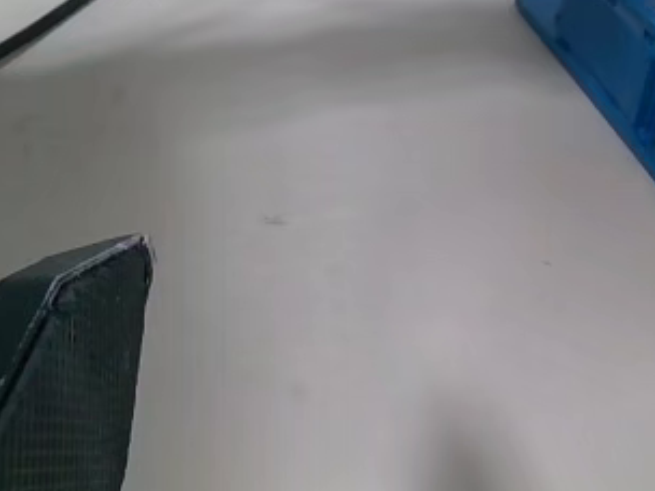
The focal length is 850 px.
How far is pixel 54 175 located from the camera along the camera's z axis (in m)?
0.26

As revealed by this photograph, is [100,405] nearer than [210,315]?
Yes

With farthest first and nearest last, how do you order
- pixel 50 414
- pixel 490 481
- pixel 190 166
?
pixel 190 166 > pixel 490 481 > pixel 50 414

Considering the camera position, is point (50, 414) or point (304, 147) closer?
point (50, 414)

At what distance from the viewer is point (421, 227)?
24.6 cm

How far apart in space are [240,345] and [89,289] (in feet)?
0.42

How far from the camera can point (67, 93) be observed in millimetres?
296

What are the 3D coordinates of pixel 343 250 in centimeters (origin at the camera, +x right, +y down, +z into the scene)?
(0.5, 0.2, 23.9)

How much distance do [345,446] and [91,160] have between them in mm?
132

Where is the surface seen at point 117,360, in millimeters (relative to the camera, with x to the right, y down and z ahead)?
(-22, 12, 91)

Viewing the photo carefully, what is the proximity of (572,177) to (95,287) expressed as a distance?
0.671ft

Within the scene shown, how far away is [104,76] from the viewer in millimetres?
305

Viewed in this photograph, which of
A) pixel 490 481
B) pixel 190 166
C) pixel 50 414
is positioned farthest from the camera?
pixel 190 166

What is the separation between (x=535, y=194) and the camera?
0.842 ft

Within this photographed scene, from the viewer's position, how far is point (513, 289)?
0.23 metres

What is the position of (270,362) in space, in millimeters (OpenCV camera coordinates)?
(-14, 29, 208)

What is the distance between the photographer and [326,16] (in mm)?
340

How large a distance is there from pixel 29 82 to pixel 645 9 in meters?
0.21

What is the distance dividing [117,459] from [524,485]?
0.12 metres

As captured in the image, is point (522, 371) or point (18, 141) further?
point (18, 141)

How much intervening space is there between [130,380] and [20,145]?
20.1 cm

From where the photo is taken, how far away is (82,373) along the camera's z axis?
0.08m

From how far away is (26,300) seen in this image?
0.08m
